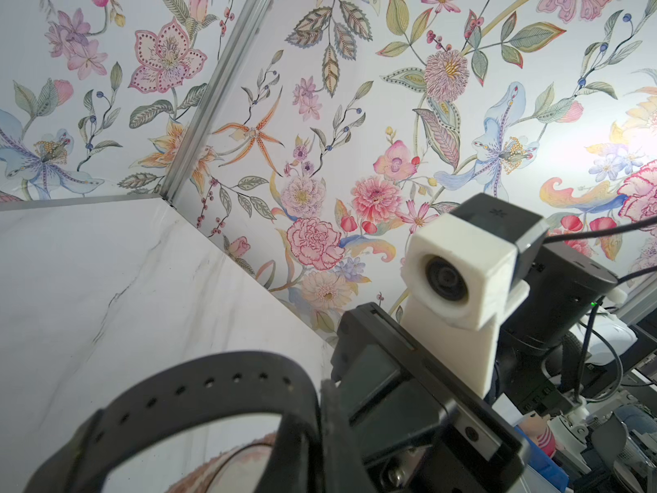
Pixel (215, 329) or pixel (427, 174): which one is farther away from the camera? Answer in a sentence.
Comparing pixel (427, 174) and pixel (215, 329), the more distant object is pixel (427, 174).
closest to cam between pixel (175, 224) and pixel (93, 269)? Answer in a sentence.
Of pixel (93, 269) and pixel (175, 224), the one nearer the lens is pixel (93, 269).
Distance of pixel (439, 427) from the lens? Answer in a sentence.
The distance between the camera and pixel (439, 427) comes out to 11.8 centimeters.
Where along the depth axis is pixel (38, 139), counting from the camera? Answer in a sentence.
Pixel (38, 139) lies at roughly 46.0 centimeters from the camera.
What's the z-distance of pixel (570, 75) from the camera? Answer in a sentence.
Along the camera's viewing axis, pixel (570, 75) is 54.6 centimeters out.
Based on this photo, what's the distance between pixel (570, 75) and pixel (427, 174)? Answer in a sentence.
As the crow flies, pixel (570, 75) to pixel (427, 174) is 30.9 centimeters.
